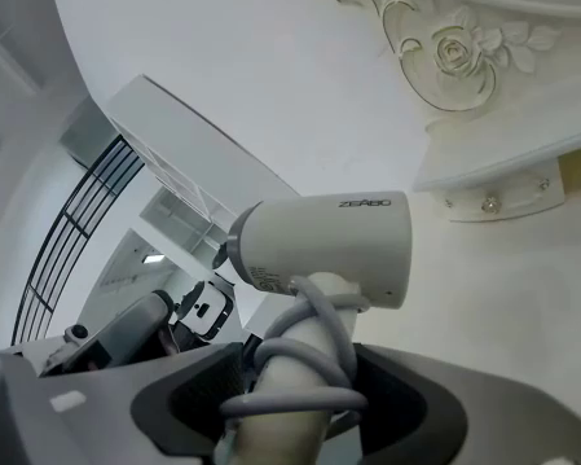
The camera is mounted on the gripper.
- Guess how far the surface at (199, 314) is from the lens. Report lengths in centimetres. Round it.
- 183 cm
- Give me the range from the camera to the surface at (127, 132). Report lengths in centimetres. Round it.
- 81 cm
- The surface at (118, 242) is it farther from camera than the surface at (303, 206)? Write 1 for yes and 0 for no.
- 1
- How far is the surface at (328, 263) located from the surface at (163, 330), in centimetres? Round it.
- 14 cm
- What's the length of the vector from the surface at (118, 242) to the surface at (127, 132), in centimetres? Round it.
- 226 cm
- Can you tell me whether the surface at (452, 305) or the surface at (163, 330) is closer to the camera?
- the surface at (163, 330)
- The surface at (328, 263) — depth, in centimetres? Round it.
- 10 cm
- Not the pixel distance, the real one: how far is the surface at (452, 305) from the surface at (303, 206), in centimetres? Round it.
- 22 cm
